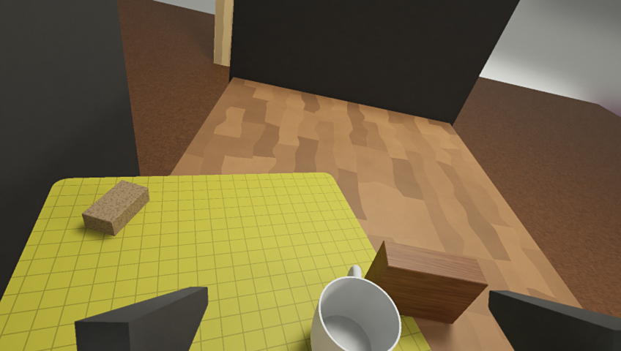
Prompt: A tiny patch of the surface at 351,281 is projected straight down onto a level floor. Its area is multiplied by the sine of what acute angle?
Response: Approximately 1°

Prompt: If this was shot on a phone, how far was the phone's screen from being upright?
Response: Approximately 36°

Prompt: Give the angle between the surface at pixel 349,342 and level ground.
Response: Approximately 0°

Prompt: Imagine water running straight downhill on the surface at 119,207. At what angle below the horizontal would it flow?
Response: Approximately 1°

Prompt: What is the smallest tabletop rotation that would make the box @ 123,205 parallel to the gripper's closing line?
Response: Approximately 80°

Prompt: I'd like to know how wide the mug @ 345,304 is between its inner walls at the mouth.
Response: Approximately 7.8 cm

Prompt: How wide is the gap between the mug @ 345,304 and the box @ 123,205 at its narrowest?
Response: Approximately 26.1 cm

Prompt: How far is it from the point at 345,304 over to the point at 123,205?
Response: Approximately 30.0 cm

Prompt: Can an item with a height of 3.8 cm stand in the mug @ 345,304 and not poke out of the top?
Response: Yes

